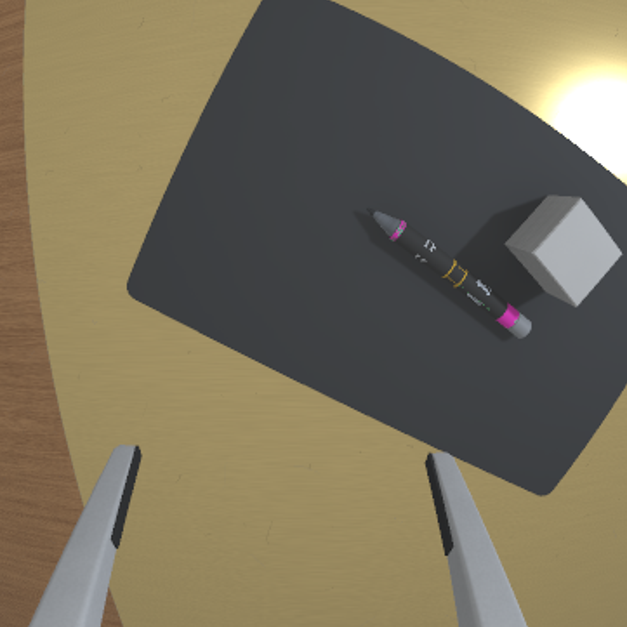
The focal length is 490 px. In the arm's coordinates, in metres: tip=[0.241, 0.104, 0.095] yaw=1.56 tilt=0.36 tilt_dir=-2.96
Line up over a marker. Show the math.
Marker: at (454, 273)
Where the gripper would land: (305, 299)
Error right in the picture ≈ 0.091 m
Error up in the picture ≈ 0.024 m
Picture right, in the arm's axes = (cos(yaw), sin(yaw)) = (cos(1.56), sin(1.56)) = (0.011, 1.000)
Picture up, in the arm's axes = (-sin(yaw), cos(yaw)) = (-1.000, 0.011)
Move = error right × picture right + error up × picture up = 0.091 × (0.011, 1.000) + 0.024 × (-1.000, 0.011) = (-0.023, 0.091) m
Target = tip + move = (0.241, 0.104) + (-0.023, 0.091) = (0.218, 0.195) m
Length of the move = √((-0.023)² + 0.091²) = 0.094 m
Lined up before the move (within 0.02 m)? 0.094 ≥ 0.02, so no
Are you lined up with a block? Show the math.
Block: at (565, 247)
Where the gripper would land: (305, 299)
Error right in the picture ≈ 0.148 m
Error up in the picture ≈ 0.049 m
Picture right, in the arm's axes = (cos(yaw), sin(yaw)) = (cos(1.56), sin(1.56)) = (0.011, 1.000)
Picture up, in the arm's axes = (-sin(yaw), cos(yaw)) = (-1.000, 0.011)
Move = error right × picture right + error up × picture up = 0.148 × (0.011, 1.000) + 0.049 × (-1.000, 0.011) = (-0.047, 0.149) m
Target = tip + move = (0.241, 0.104) + (-0.047, 0.149) = (0.194, 0.253) m
Length of the move = √((-0.047)² + 0.149²) = 0.156 m
Lined up (within 0.02 m)? 0.156 ≥ 0.02, so no
